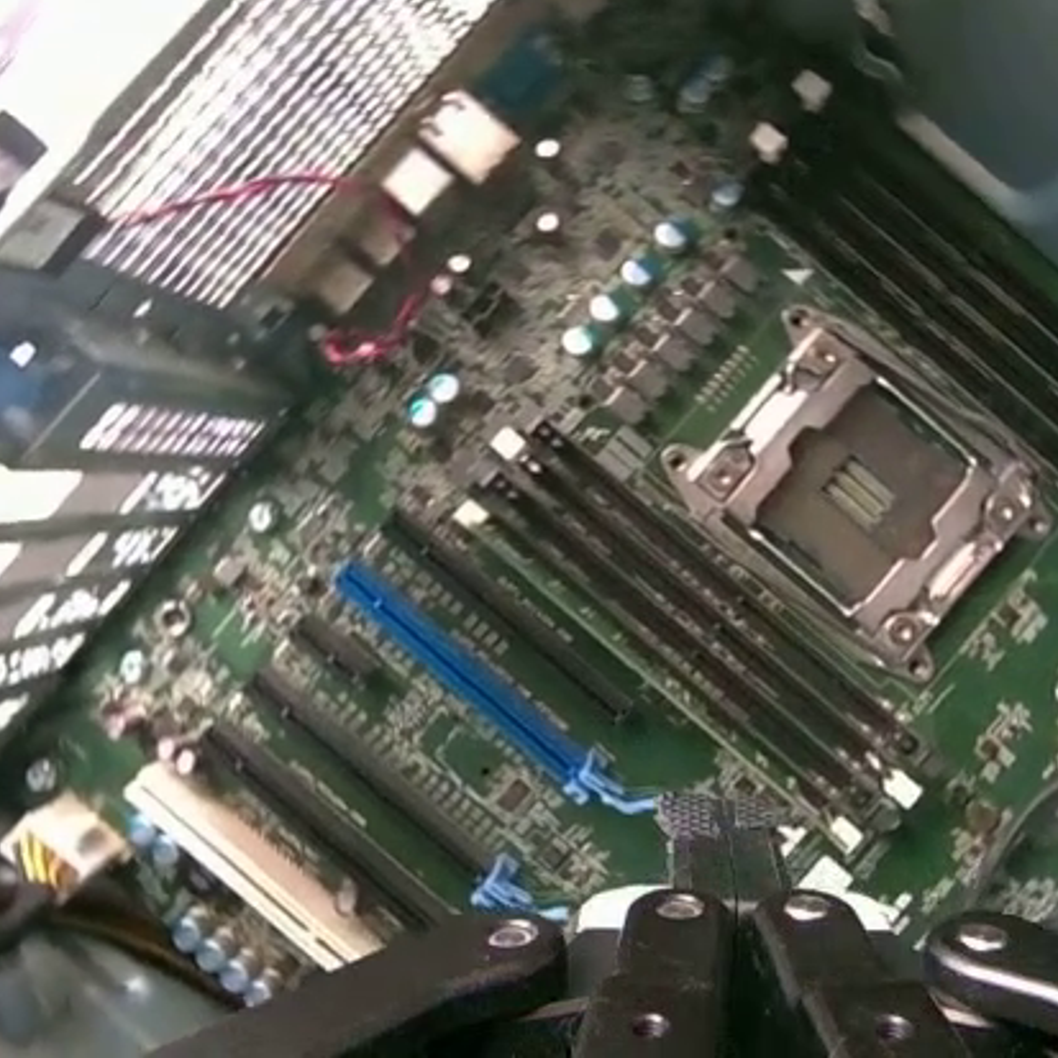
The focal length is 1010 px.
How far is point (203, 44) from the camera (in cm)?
18.3
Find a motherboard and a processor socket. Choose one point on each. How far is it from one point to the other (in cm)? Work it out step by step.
Motherboard: at (751, 480), depth: about 29.4 cm
Processor socket: at (874, 493), depth: about 30.1 cm
Difference in the image plane: about 3.7 cm
Depth difference = 30.1 - 29.4 = 0.7 cm
Straight-line distance = sqrt(difference in the image plane^2 + depth difference^2) = sqrt(3.7^2 + 0.7^2) = 3.8 cm
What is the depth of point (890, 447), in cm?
30.1
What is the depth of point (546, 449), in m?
0.30
